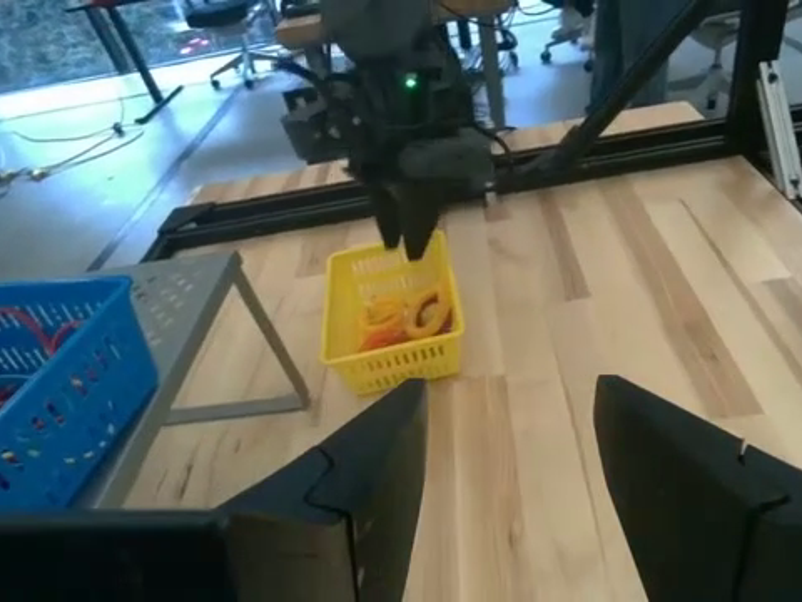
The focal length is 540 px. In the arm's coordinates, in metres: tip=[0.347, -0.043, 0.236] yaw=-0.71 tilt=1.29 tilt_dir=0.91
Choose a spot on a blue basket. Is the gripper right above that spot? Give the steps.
Blue basket: pixel (24, 465)
Where the gripper would land: below the image
Offset right in the image ≈ -0.185 m
Offset up in the image ≈ 0.047 m
Image right, in the arm's axes = (cos(yaw), sin(yaw)) = (cos(-0.71), sin(-0.71)) = (0.758, -0.652)
Image up, in the arm's axes = (-sin(yaw), cos(yaw)) = (0.652, 0.758)
Move = offset right * image right + offset up * image up = -0.185 * (0.758, -0.652) + 0.047 * (0.652, 0.758) = (-0.110, 0.156) m
Target = tip + move = (0.347, -0.043) + (-0.110, 0.156) = (0.237, 0.113) m
Distance to move = sqrt((-0.110)^2 + 0.156^2) = 0.191 m
Lined up (within 0.02 m)? 0.191 >= 0.02, so no
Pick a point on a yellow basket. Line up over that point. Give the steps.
Yellow basket: pixel (370, 270)
Where the gripper would land: below the image
Offset right in the image ≈ -0.135 m
Offset up in the image ≈ 0.357 m
Image right, in the arm's axes = (cos(yaw), sin(yaw)) = (cos(-0.71), sin(-0.71)) = (0.758, -0.652)
Image up, in the arm's axes = (-sin(yaw), cos(yaw)) = (0.652, 0.758)
Move = offset right * image right + offset up * image up = -0.135 * (0.758, -0.652) + 0.357 * (0.652, 0.758) = (0.130, 0.359) m
Target = tip + move = (0.347, -0.043) + (0.130, 0.359) = (0.477, 0.316) m
Distance to move = sqrt(0.130^2 + 0.359^2) = 0.382 m
Already lined up (within 0.02 m)? 0.382 >= 0.02, so no
